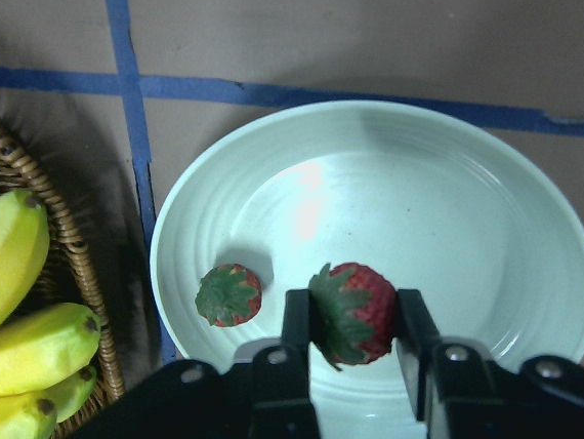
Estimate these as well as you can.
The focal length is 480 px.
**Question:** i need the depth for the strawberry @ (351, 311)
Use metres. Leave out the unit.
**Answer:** 0.139

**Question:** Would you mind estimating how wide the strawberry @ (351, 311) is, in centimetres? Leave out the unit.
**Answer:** 2.3

